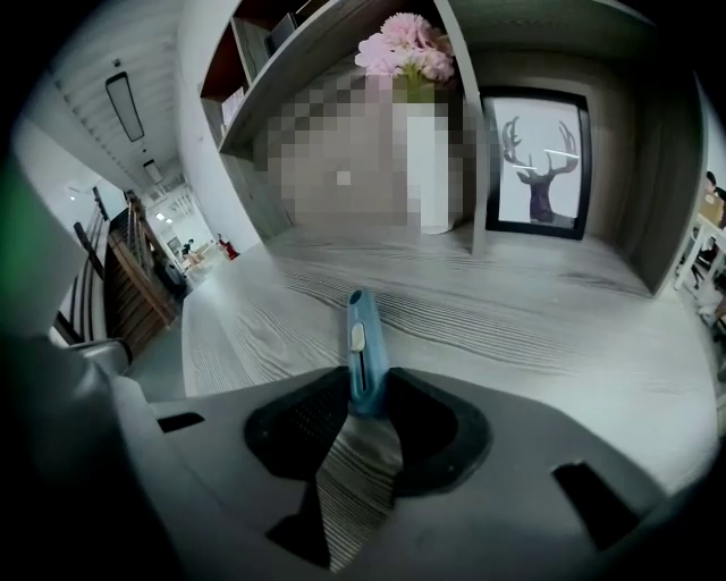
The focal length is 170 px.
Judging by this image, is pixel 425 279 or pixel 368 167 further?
pixel 368 167

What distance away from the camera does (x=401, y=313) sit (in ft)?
0.492

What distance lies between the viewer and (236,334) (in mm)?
186

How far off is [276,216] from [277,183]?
11.4cm

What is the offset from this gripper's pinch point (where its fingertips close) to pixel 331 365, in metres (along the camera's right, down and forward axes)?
(-0.022, 0.010, 0.019)

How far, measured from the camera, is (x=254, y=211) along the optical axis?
0.475 metres

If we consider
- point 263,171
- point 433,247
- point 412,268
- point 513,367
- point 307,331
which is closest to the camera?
point 513,367

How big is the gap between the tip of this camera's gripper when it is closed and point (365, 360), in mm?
8

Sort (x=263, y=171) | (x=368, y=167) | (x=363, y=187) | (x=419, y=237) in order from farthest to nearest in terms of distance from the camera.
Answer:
(x=263, y=171) → (x=363, y=187) → (x=368, y=167) → (x=419, y=237)

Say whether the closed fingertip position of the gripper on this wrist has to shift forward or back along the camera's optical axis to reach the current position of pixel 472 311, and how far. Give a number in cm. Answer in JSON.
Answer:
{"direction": "forward", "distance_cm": 2.3}

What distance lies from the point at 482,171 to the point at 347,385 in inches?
8.16

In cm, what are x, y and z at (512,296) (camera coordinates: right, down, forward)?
(12.8, 1.0, 12.7)

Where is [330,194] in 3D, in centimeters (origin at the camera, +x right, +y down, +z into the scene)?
(-10.1, -23.9, 41.5)

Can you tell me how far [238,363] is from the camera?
14.7cm

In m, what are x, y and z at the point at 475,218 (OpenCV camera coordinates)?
(0.112, -0.070, 0.156)

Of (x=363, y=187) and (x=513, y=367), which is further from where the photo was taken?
(x=363, y=187)

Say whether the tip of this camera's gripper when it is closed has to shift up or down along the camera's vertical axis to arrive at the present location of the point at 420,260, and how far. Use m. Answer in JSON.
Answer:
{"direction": "up", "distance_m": 0.084}

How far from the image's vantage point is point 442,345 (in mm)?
116

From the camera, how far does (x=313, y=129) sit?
30.5 cm

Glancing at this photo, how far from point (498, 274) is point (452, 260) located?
0.055 m

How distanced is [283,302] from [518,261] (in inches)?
11.57

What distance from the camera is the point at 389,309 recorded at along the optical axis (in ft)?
0.516

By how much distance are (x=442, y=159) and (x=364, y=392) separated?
25.9 cm

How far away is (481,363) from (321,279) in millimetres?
204

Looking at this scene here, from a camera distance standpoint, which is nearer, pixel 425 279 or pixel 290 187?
pixel 425 279

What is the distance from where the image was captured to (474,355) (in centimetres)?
10.2

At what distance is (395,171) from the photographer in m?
0.292
